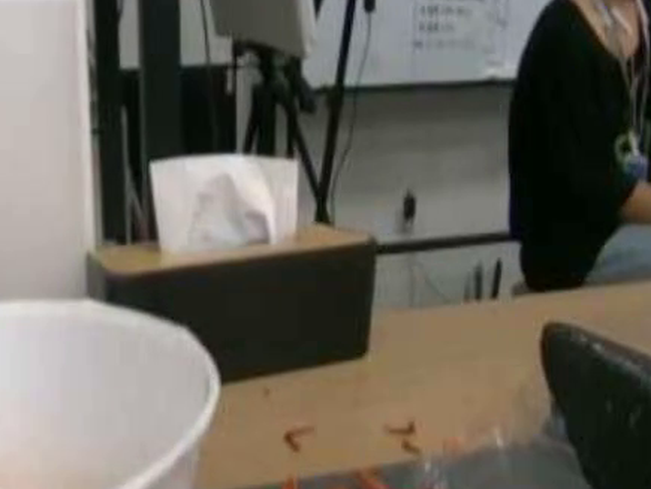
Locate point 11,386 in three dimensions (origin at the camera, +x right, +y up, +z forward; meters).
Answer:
(-0.175, -0.059, 0.382)

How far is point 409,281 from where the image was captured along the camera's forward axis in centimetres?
303.3

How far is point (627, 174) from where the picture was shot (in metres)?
1.888

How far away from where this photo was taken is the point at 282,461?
47.8cm

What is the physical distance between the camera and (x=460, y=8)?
2.689m

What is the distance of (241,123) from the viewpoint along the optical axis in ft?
7.536

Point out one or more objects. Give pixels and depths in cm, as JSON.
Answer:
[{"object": "bowl", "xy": [53, 485], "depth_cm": 37.3}]

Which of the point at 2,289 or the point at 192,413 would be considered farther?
the point at 2,289

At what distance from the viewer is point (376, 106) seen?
2836 mm

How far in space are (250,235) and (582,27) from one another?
145.4cm

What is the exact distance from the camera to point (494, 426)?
0.530 m

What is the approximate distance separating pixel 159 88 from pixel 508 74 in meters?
2.230

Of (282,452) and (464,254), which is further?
(464,254)

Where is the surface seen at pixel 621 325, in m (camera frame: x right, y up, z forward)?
(0.265, -0.058, 0.734)

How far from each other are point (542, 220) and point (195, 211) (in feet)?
4.944

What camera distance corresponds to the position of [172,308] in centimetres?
53.9
